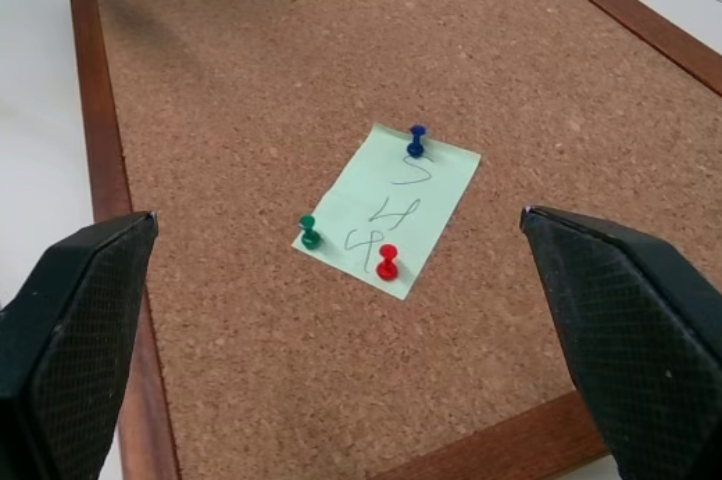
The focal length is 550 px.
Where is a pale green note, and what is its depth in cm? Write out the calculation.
Pixel: (392, 210)
Opposite edges: (339, 175), (442, 231)
Apparent size = sqrt((442 - 339)**2 + (231 - 175)**2) = 117 px
Real size ~ 5.0 cm
Depth = focal length * real size / apparent size = 550 * 5.0 / 117 = 23.5 cm
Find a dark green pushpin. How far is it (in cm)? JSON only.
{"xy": [310, 226], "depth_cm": 21.2}
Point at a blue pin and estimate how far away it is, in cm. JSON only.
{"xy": [417, 136], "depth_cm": 23.6}
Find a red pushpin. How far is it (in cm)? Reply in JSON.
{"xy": [389, 257], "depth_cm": 19.9}
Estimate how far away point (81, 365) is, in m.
0.07
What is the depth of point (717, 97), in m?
0.23
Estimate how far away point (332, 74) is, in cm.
28.5
